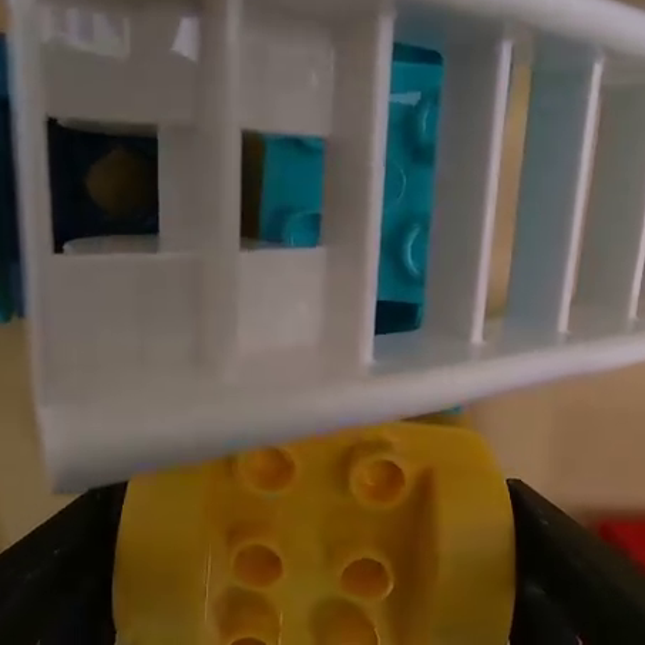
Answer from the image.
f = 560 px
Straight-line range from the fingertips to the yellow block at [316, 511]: 20 mm.
